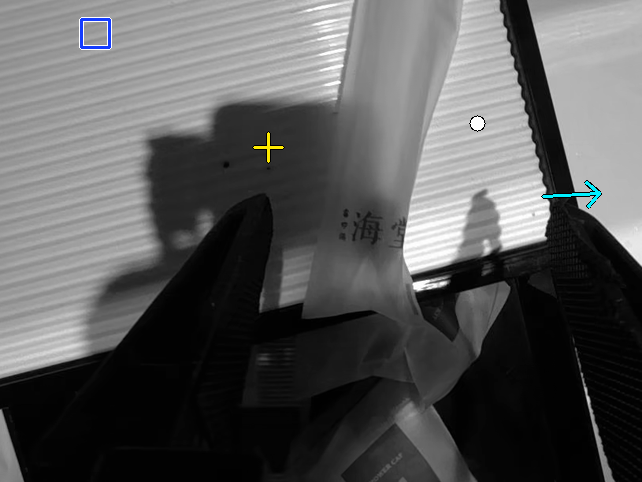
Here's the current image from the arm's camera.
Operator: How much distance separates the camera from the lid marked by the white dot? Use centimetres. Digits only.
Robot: 18.0
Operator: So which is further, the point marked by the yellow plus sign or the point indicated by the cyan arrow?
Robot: point indicated by the cyan arrow
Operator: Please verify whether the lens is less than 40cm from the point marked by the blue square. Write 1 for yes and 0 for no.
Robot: 1
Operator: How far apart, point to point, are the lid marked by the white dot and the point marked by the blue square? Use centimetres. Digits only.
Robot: 13.3
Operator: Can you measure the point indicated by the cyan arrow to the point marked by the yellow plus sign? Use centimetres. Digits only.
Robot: 30.1
